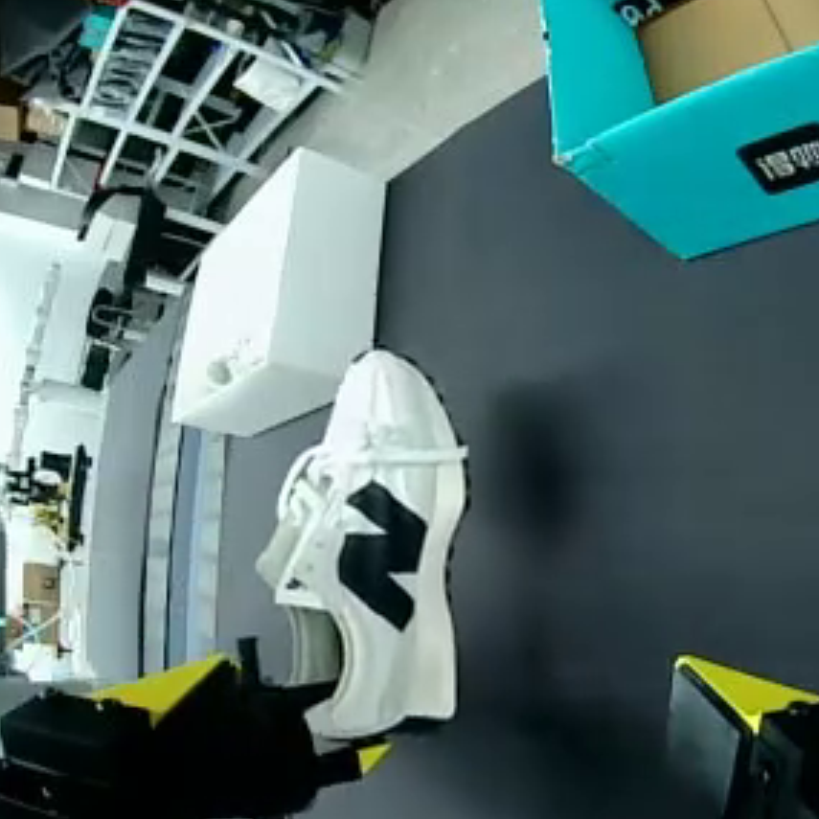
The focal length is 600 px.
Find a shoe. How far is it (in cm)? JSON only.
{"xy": [372, 501], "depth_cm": 40.2}
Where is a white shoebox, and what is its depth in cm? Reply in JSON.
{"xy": [283, 303], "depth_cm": 64.4}
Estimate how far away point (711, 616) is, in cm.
37.1
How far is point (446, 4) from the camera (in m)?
2.387
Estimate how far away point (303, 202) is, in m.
0.680
